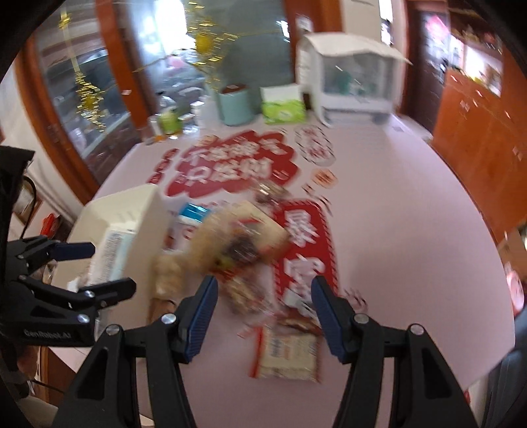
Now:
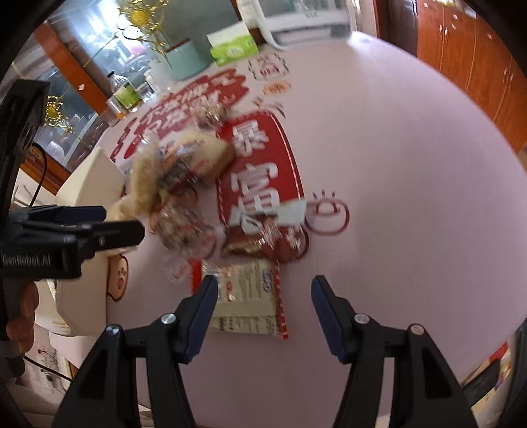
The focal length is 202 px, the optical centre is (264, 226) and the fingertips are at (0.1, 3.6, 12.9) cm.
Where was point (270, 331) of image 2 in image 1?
[308, 378]
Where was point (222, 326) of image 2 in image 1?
[277, 373]
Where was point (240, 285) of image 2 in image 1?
[294, 349]
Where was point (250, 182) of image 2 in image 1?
[301, 271]
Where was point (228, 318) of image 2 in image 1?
[281, 369]
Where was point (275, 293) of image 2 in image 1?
[316, 356]
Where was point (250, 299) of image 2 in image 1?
[300, 358]
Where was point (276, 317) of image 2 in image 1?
[314, 371]
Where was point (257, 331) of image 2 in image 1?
[300, 378]
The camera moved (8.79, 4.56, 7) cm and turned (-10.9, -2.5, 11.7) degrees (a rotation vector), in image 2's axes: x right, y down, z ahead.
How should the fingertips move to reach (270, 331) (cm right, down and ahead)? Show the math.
In image 1: (308, 378)
Lens distortion: too large to triangulate
Depth by eye: about 13.7 cm
Right of the camera: about 0.5 cm
Down from the camera: about 7.8 cm
From the fingertips = (right, down, depth) - fingertips = (0.5, 7.8, 13.7) - (0.1, 3.6, 12.9) = (0.4, 4.2, 0.8) cm
Between the fingers? no
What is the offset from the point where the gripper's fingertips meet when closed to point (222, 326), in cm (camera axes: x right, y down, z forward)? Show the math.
In image 1: (277, 373)
Lens distortion: too large to triangulate
Depth by eye: about 15.0 cm
Right of the camera: about -3.4 cm
Down from the camera: about 8.2 cm
From the fingertips = (right, down, depth) - fingertips = (-3.4, 8.2, 15.0) - (0.1, 3.6, 12.9) = (-3.5, 4.6, 2.1) cm
Between the fingers? no
